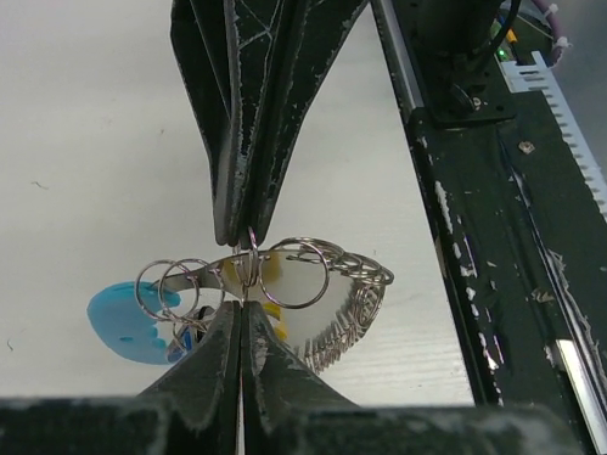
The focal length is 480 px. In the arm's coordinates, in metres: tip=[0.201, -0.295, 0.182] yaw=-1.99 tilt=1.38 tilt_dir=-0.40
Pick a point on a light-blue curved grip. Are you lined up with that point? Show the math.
Light-blue curved grip: pixel (121, 323)
Going straight down, the gripper lands at: (240, 310)
Error right in the picture ≈ -0.051 m
Error up in the picture ≈ 0.009 m, after correcting for the viewing angle (in raw pixels, the point is below the landing spot)
Picture right, in the arm's axes = (cos(yaw), sin(yaw)) = (cos(-1.99), sin(-1.99)) = (-0.407, -0.913)
Picture up, in the arm's axes = (-sin(yaw), cos(yaw)) = (0.913, -0.407)
Move = error right × picture right + error up × picture up = -0.051 × (-0.407, -0.913) + 0.009 × (0.913, -0.407) = (0.029, 0.043) m
New position = tip + move = (0.201, -0.295) + (0.029, 0.043) = (0.230, -0.252) m
Distance to move = √(0.029² + 0.043²) = 0.052 m
Lined up (within 0.02 m)? 0.052 ≥ 0.02, so no
